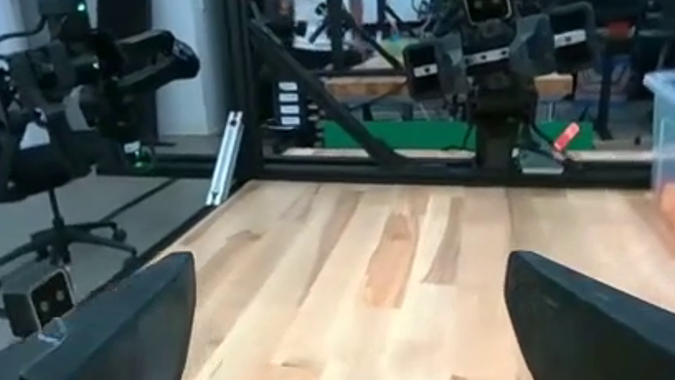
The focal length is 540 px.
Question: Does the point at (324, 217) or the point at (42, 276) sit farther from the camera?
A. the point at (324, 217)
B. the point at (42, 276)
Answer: A.

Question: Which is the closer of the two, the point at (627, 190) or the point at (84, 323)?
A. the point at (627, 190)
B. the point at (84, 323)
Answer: B.

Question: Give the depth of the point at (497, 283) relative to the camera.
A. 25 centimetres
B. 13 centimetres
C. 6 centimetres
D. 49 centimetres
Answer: D.

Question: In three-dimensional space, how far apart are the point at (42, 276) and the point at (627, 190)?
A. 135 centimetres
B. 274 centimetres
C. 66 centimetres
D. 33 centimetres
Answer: C.

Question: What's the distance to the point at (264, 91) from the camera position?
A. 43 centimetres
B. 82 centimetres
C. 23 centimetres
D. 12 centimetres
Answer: B.

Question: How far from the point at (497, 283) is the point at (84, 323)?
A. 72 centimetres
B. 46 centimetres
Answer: B.

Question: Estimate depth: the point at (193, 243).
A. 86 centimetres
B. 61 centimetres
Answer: B.

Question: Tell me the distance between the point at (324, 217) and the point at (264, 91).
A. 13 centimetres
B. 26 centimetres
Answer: B.

